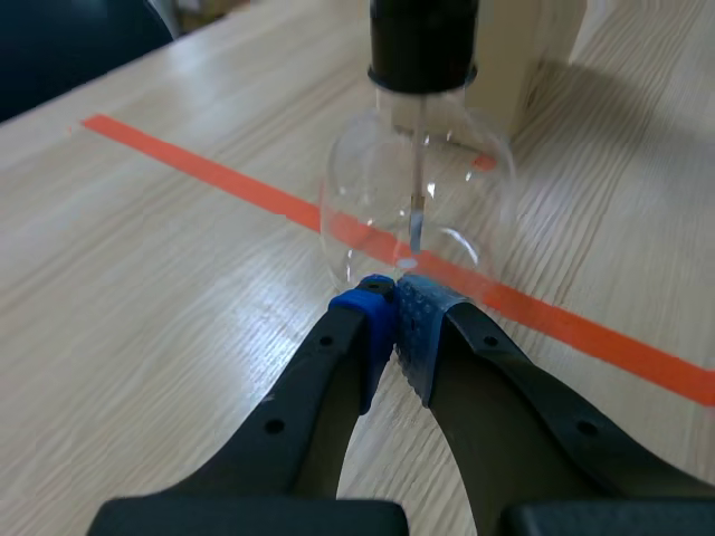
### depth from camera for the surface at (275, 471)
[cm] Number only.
6.3

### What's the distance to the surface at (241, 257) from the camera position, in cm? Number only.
25.6

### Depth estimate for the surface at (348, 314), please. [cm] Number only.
11.1

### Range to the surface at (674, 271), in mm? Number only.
236

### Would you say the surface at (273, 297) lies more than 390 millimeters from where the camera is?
nope

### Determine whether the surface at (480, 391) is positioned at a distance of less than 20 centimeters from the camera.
yep

